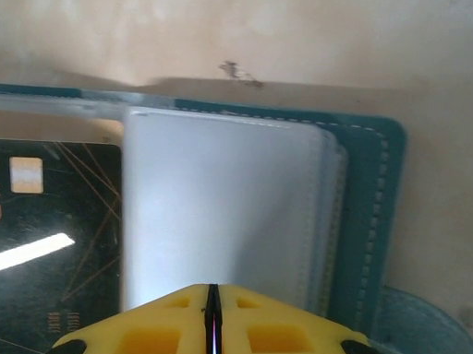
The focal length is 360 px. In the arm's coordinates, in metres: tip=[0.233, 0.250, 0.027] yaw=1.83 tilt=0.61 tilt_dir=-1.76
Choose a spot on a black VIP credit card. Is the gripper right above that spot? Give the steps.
Black VIP credit card: pixel (29, 245)
Where the gripper would land: (247, 272)
Gap right in the picture ≈ -0.058 m
Gap up in the picture ≈ 0.007 m
Picture right, in the arm's axes = (cos(yaw), sin(yaw)) = (cos(1.83), sin(1.83)) = (-0.256, 0.967)
Picture up, in the arm's axes = (-sin(yaw), cos(yaw)) = (-0.967, -0.256)
Move = gap right × picture right + gap up × picture up = -0.058 × (-0.256, 0.967) + 0.007 × (-0.967, -0.256) = (0.008, -0.058) m
Goal = tip + move = (0.233, 0.250) + (0.008, -0.058) = (0.241, 0.192) m
Distance to move = √(0.008² + (-0.058)²) = 0.059 m
Lined up (within 0.02 m)? 0.059 ≥ 0.02, so no
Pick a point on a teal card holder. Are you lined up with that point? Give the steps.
Teal card holder: pixel (369, 218)
Where the gripper would land: (247, 272)
Gap right in the picture ≈ 0.032 m
Gap up in the picture ≈ 0.025 m
Picture right, in the arm's axes = (cos(yaw), sin(yaw)) = (cos(1.83), sin(1.83)) = (-0.256, 0.967)
Picture up, in the arm's axes = (-sin(yaw), cos(yaw)) = (-0.967, -0.256)
Move = gap right × picture right + gap up × picture up = 0.032 × (-0.256, 0.967) + 0.025 × (-0.967, -0.256) = (-0.032, 0.025) m
Goal = tip + move = (0.233, 0.250) + (-0.032, 0.025) = (0.201, 0.275) m
Distance to move = √((-0.032)² + 0.025²) = 0.041 m
Lined up (within 0.02 m)? 0.041 ≥ 0.02, so no
